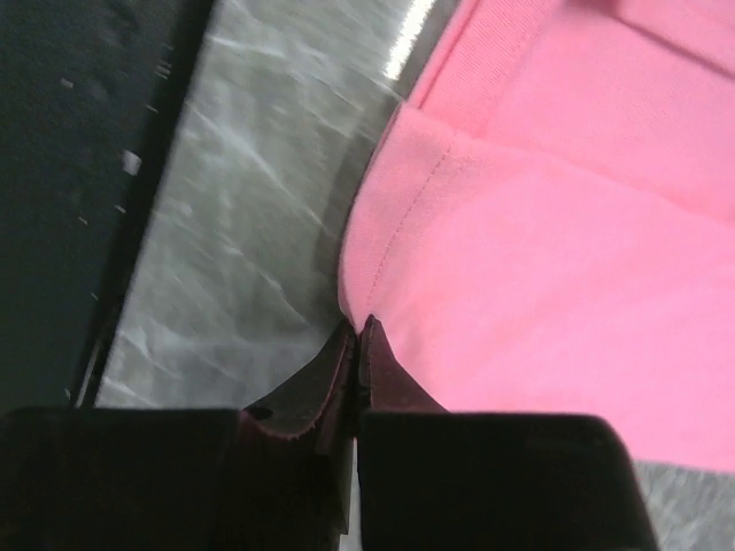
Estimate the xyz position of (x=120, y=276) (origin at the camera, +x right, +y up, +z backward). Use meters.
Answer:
(-0.075, -0.001, -0.131)

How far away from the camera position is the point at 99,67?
0.109 m

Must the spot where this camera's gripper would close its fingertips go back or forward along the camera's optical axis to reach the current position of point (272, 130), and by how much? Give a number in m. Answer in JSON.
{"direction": "back", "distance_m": 0.024}

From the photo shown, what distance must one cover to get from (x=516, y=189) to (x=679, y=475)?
0.633ft

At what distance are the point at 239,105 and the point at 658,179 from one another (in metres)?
0.139

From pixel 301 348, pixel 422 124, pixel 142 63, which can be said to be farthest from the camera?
pixel 301 348

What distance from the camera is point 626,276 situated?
166mm

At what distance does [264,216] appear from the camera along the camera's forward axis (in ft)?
0.440

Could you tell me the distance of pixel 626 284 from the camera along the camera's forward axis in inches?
6.59

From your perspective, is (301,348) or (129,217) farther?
(301,348)

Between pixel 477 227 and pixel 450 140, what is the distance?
3.0 cm

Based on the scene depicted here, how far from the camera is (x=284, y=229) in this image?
13.7 cm

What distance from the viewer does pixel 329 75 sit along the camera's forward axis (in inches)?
4.82

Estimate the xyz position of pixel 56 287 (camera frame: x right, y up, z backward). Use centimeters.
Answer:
(-9.0, -0.4, -12.7)

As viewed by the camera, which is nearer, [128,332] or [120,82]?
[120,82]

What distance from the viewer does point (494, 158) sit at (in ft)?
0.458

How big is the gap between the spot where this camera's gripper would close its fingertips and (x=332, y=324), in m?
0.010

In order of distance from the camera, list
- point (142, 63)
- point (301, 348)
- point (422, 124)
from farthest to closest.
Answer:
point (301, 348) → point (422, 124) → point (142, 63)

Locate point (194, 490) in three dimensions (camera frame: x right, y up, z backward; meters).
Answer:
(-0.012, -0.015, -0.030)

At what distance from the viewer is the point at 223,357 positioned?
0.149 meters

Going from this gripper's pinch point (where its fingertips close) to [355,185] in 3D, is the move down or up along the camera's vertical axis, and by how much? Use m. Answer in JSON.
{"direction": "up", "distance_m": 0.045}

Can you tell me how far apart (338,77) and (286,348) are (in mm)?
87

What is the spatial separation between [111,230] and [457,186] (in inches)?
3.99

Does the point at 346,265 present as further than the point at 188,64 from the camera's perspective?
Yes

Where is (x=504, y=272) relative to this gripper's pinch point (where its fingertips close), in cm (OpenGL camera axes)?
(5.0, 1.9, -0.6)

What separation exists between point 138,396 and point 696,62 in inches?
8.28

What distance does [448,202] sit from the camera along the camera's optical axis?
142mm
